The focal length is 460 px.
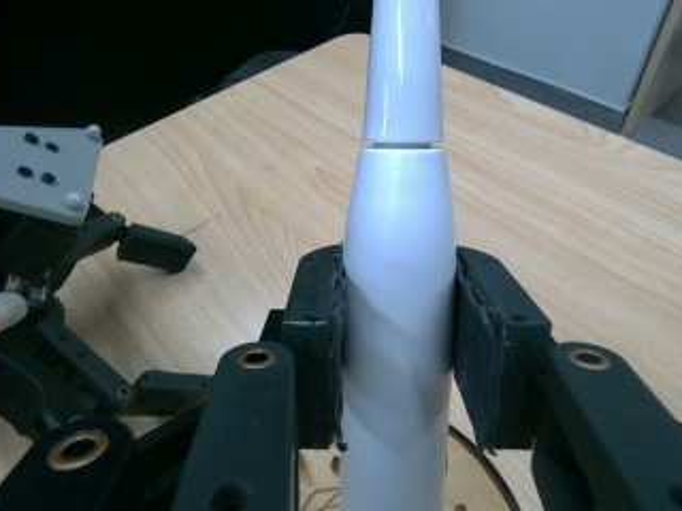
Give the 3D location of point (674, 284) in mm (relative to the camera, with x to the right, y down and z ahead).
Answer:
(186, 16, 250)

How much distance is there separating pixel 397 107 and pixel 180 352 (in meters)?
0.215

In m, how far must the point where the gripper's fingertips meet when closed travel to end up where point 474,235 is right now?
0.192

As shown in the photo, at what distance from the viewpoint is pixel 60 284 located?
23.4 cm

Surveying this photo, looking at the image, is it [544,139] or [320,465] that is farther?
[544,139]

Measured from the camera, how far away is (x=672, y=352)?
8.86 inches

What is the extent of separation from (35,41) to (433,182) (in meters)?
1.304

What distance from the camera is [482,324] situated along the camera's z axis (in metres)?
0.078

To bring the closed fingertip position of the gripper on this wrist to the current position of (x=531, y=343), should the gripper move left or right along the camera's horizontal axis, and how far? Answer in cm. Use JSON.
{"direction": "right", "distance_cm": 1.7}

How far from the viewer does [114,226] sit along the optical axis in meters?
0.257

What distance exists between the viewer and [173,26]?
1269 millimetres

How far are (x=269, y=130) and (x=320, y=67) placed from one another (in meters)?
0.108

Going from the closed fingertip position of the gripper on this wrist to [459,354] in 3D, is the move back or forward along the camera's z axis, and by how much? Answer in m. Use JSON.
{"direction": "back", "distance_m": 0.019}

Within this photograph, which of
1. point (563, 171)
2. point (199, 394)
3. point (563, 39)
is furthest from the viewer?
point (563, 39)

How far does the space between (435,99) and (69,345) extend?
17.9cm

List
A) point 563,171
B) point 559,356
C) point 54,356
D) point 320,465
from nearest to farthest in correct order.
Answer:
point 559,356, point 320,465, point 54,356, point 563,171

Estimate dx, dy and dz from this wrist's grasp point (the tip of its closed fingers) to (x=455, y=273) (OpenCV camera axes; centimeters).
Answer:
(1.0, -0.3, -1.9)

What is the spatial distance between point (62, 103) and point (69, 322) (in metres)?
1.138

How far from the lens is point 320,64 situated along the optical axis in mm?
450

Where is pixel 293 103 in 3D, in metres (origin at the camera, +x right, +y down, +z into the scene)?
(-0.042, -0.134, 0.409)

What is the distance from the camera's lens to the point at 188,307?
27.7cm

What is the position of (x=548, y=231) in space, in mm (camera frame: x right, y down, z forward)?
(130, -15, 285)

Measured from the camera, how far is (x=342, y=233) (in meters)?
0.302

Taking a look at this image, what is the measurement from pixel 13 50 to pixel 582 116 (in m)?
1.432

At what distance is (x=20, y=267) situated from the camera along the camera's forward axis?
176 mm

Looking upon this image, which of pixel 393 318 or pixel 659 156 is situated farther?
pixel 659 156

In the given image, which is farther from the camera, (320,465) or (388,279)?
(320,465)
